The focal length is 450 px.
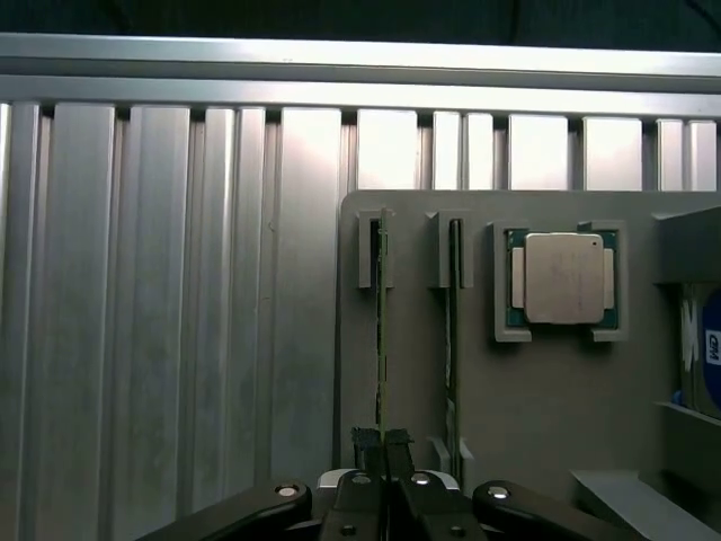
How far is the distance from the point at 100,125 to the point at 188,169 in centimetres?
5.2

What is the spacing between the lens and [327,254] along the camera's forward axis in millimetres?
228

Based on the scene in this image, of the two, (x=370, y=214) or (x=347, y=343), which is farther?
(x=347, y=343)

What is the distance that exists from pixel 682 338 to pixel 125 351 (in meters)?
0.279

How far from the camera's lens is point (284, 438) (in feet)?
0.733

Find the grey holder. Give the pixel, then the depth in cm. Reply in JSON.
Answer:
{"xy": [541, 396], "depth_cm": 22.0}

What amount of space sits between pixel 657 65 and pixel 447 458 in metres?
0.231

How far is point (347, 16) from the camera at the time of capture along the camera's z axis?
3.706ft

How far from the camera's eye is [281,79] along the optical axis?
0.767 ft

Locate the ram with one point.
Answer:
(381,317)

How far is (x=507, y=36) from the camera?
44.84 inches

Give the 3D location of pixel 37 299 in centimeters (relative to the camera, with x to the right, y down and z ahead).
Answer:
(-16.6, 1.2, 22.6)

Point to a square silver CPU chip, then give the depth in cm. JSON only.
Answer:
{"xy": [564, 277], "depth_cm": 20.7}

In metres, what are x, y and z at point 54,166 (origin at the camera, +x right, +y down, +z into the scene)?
(-0.159, -0.057, 0.229)

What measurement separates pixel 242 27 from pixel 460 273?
3.828 ft

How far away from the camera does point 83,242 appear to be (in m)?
0.227

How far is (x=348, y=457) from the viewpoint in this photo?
0.221m

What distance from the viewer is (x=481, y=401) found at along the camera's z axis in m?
0.219
